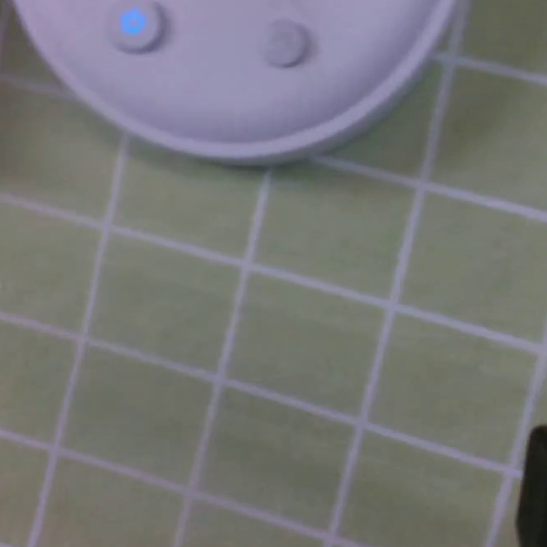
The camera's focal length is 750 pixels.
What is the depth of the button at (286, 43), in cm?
18.8
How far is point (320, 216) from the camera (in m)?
0.236
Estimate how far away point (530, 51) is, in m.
0.227
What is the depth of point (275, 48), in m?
0.203
